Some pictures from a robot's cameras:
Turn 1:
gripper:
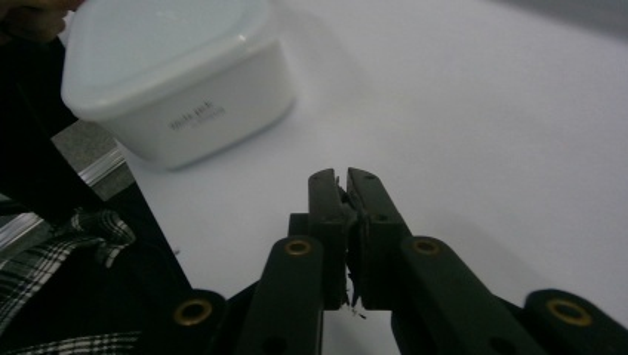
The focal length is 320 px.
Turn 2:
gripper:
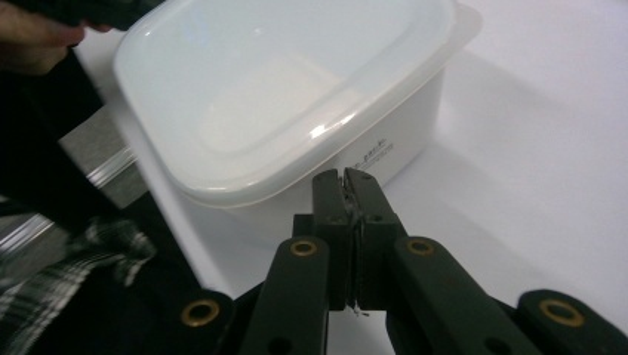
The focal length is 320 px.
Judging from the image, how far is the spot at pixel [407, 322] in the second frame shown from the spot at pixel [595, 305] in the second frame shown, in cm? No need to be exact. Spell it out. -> nine centimetres
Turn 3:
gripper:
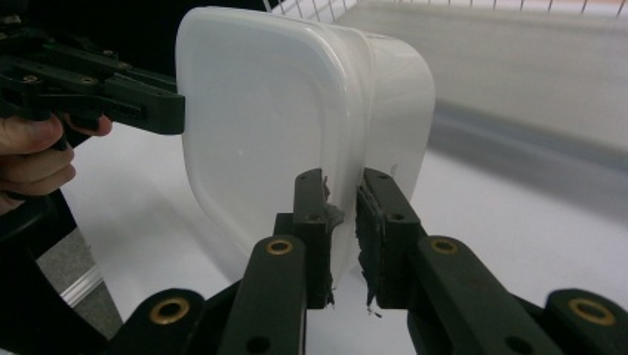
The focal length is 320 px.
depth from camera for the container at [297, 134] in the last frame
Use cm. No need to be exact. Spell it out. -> thirteen centimetres
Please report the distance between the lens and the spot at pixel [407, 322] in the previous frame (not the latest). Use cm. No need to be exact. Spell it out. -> seven centimetres
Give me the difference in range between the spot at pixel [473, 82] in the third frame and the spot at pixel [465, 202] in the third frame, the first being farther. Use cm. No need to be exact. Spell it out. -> five centimetres
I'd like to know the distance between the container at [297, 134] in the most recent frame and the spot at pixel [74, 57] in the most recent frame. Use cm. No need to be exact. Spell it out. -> sixteen centimetres
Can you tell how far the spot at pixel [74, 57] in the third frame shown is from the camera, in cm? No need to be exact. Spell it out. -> nineteen centimetres
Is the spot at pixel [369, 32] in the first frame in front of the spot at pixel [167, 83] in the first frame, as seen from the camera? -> no
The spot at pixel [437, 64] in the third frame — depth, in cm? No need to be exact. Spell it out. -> thirty centimetres
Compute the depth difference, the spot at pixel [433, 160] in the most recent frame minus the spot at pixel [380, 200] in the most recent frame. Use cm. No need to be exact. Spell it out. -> sixteen centimetres
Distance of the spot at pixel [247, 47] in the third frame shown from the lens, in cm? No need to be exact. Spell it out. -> fourteen centimetres
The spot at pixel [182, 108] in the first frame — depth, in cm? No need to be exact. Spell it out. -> sixteen centimetres
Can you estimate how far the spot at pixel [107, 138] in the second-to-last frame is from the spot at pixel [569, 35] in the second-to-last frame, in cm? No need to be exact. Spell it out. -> one hundred sixty-three centimetres
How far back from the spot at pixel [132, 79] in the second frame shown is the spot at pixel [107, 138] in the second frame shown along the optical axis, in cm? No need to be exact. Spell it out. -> one hundred twenty-eight centimetres
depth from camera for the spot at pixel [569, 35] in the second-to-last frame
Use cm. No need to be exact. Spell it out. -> sixteen centimetres
